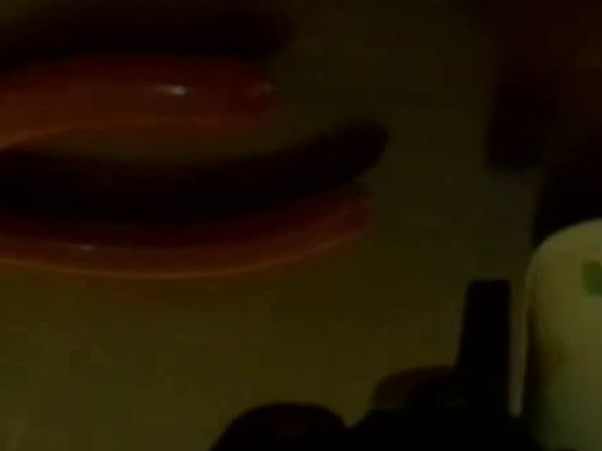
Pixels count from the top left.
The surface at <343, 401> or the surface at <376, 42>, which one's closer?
The surface at <376, 42>
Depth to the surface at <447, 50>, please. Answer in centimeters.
13.0 cm
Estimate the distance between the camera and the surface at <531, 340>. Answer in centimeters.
14.5 cm
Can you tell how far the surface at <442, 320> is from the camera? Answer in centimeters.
19.8 cm
